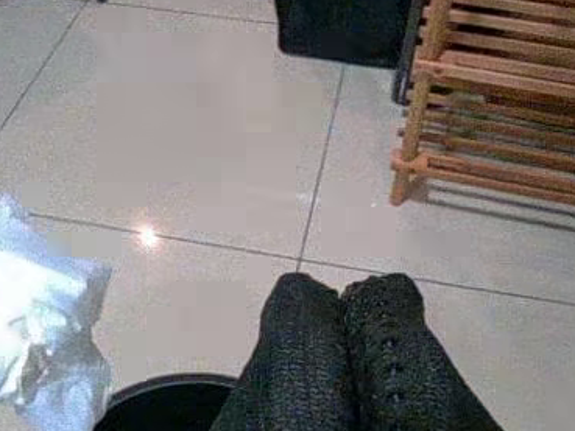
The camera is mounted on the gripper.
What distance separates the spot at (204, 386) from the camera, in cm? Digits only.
51.5
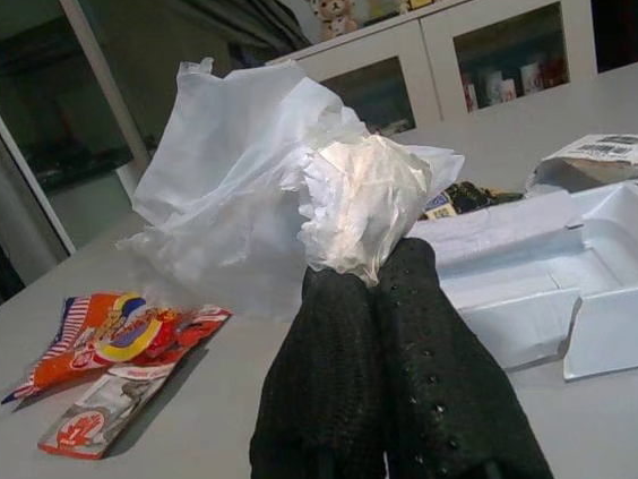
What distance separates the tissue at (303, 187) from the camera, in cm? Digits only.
10.3
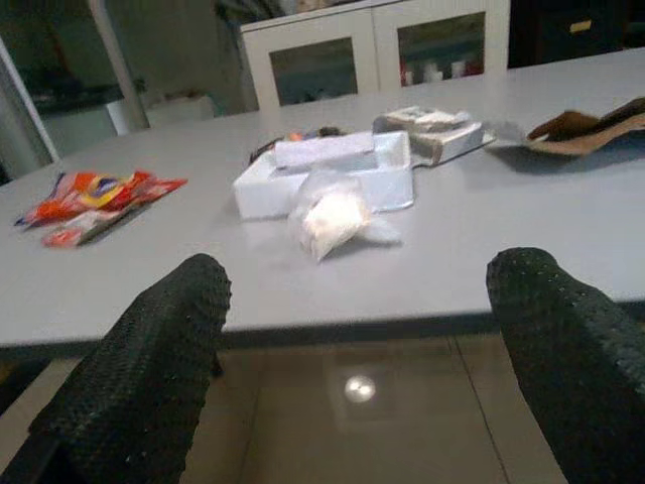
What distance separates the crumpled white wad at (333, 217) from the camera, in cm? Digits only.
26.8
